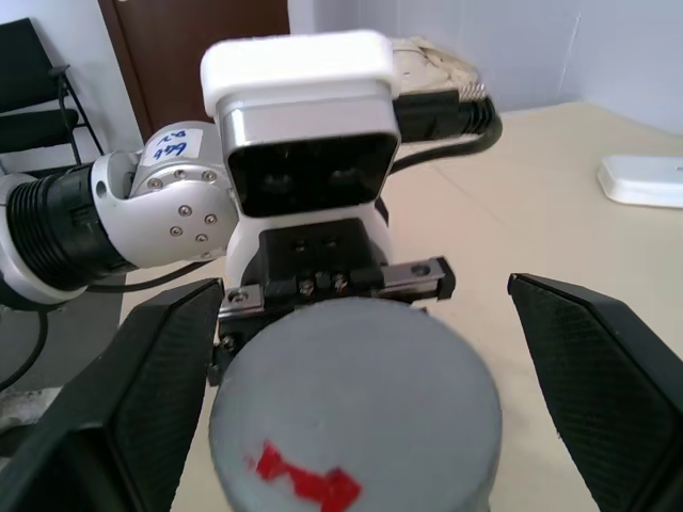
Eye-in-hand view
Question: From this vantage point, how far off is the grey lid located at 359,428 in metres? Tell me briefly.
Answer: I'd estimate 0.069 m.

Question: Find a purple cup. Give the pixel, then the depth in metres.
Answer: I can't find the purple cup in this picture.

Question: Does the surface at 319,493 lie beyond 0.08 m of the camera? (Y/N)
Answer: N.

